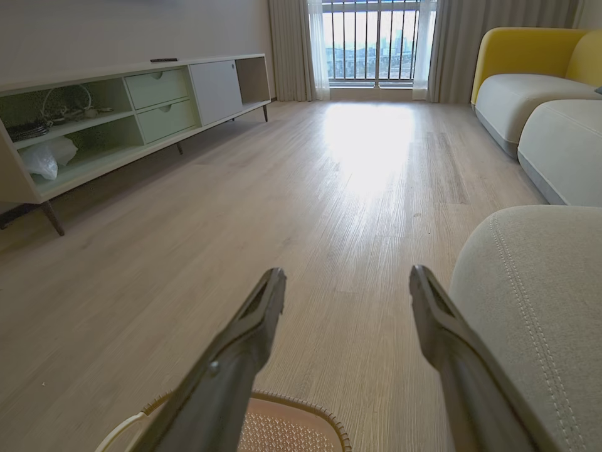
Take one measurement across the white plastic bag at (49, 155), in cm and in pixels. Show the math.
Actual size ≈ 12.7 cm
Opposite edges: (45, 141), (56, 176)
Size in the image = √((56 - 45)² + (176 - 141)²) = 37 px
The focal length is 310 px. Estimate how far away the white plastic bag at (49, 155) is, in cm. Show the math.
Distance = focal length · actual size / size in the image = 310 · 12.7 / 37 = 106.4 cm
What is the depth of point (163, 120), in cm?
147.1
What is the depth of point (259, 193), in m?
1.376
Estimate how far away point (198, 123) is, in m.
1.704
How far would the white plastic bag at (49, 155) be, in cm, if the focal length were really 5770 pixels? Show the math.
Distance = focal length · actual size / size in the image = 5770 · 12.7 / 37 = 1980.5 cm
